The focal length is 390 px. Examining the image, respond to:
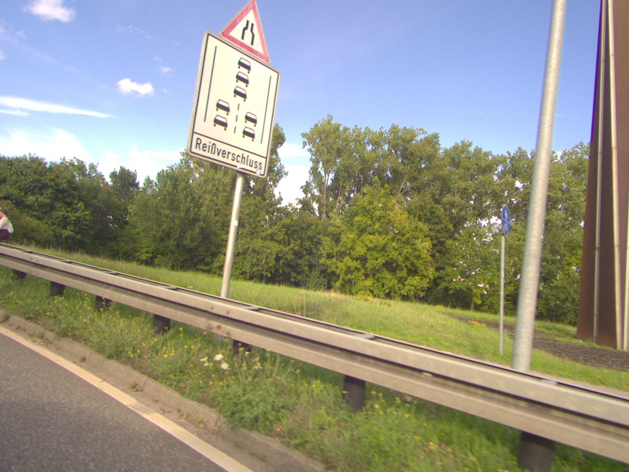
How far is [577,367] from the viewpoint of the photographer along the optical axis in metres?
7.26

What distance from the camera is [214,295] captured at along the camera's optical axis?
33.7ft

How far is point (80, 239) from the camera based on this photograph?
40.3 metres

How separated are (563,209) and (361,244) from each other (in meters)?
40.4

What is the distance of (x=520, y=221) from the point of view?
64915mm

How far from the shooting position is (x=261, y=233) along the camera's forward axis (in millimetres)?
47227

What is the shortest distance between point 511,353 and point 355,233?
36.7m

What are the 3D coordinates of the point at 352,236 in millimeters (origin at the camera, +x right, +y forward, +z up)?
(4209, 43800, -34)

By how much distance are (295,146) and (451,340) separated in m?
5.34

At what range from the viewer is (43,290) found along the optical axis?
21.2 feet

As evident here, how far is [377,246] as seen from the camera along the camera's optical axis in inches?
1656

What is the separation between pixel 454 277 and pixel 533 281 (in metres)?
46.3

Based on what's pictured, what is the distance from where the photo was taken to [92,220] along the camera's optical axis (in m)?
46.2

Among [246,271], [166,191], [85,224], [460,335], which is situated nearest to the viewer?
[460,335]

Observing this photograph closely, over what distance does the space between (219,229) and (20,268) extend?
1924 inches

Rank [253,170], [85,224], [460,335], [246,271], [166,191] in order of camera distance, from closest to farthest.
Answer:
[253,170] < [460,335] < [85,224] < [166,191] < [246,271]

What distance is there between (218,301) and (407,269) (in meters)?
43.0

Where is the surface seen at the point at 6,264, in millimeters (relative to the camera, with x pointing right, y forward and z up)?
(-5127, 6326, -465)

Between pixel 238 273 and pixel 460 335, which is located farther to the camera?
pixel 238 273

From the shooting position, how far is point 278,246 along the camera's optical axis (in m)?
46.2

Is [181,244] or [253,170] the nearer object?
[253,170]

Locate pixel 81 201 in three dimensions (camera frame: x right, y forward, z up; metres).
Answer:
(-24.54, 40.53, 3.46)

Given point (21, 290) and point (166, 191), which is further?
point (166, 191)
